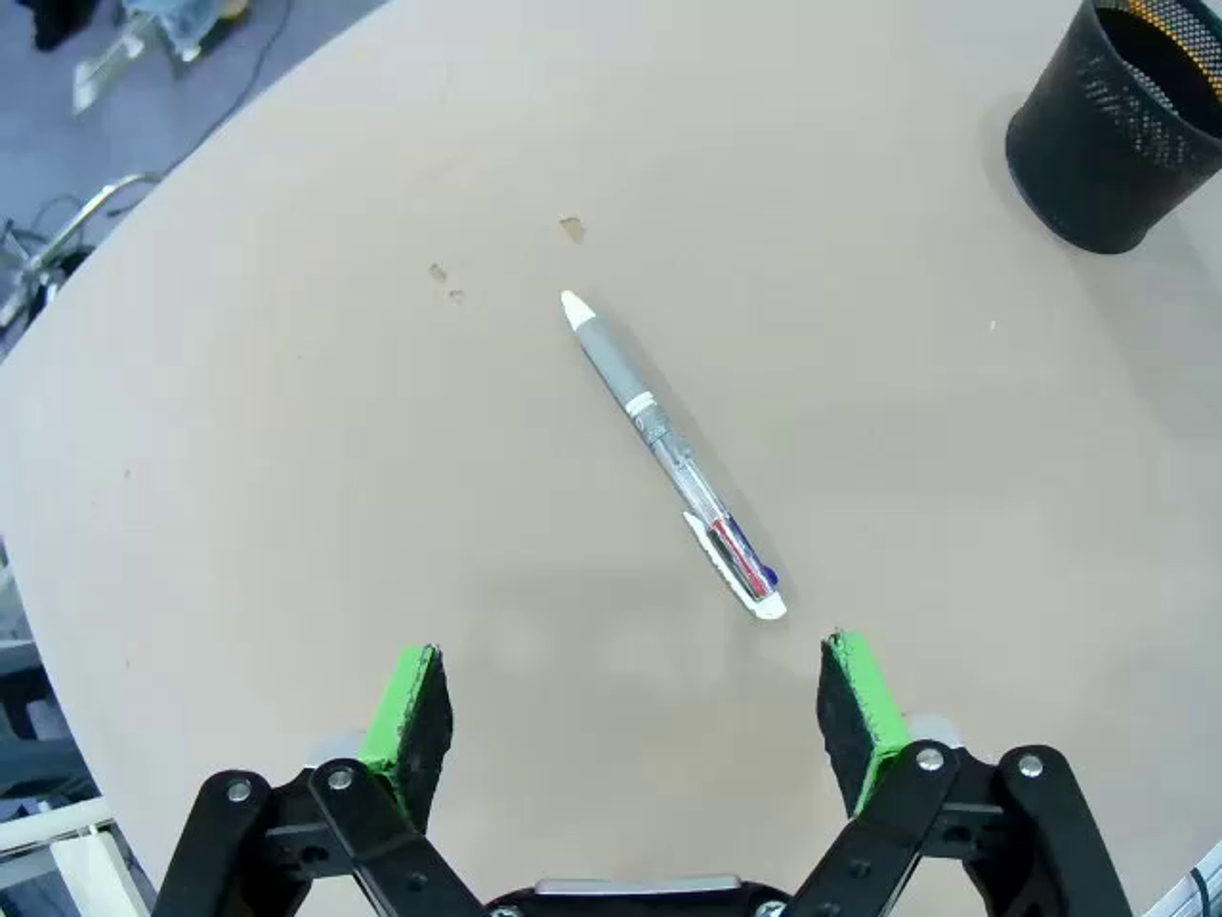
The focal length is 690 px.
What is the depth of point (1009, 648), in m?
0.221
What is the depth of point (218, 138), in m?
0.295
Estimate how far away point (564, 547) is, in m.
0.248
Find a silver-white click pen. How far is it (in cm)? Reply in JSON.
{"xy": [673, 457], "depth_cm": 24.0}
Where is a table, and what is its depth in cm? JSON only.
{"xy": [289, 480], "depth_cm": 26.7}
